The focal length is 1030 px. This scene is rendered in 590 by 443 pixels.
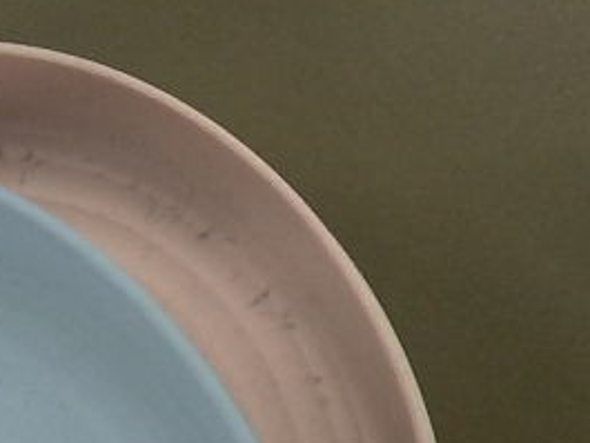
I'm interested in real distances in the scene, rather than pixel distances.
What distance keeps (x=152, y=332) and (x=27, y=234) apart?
2.9 cm

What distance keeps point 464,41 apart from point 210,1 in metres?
0.064

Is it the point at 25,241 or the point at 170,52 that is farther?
the point at 170,52

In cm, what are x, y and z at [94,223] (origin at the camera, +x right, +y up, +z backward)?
(-4.7, -0.1, -23.8)

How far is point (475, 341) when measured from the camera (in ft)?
0.781

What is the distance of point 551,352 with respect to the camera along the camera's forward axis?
23.5 cm

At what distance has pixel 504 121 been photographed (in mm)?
243

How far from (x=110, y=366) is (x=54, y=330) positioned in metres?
0.013

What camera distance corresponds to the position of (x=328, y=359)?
0.712ft

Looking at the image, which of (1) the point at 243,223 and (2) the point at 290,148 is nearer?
(1) the point at 243,223

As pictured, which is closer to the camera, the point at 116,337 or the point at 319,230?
the point at 116,337

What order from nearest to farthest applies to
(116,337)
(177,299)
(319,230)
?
1. (116,337)
2. (319,230)
3. (177,299)

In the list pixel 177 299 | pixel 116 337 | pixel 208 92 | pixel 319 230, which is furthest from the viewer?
pixel 208 92

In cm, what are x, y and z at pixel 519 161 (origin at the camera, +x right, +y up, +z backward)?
(5.2, 1.4, -24.1)

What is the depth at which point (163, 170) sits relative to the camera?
0.751ft

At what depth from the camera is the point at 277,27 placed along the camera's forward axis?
0.257 metres

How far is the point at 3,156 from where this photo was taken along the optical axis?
242 millimetres

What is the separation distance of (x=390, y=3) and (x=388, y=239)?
0.057 metres

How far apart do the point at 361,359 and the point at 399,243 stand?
0.144ft

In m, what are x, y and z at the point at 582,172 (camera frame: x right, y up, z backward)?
(0.066, 0.011, -0.238)

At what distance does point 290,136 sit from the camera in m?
0.253

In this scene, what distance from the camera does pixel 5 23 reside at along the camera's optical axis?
0.899 feet

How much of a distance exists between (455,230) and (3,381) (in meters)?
0.109
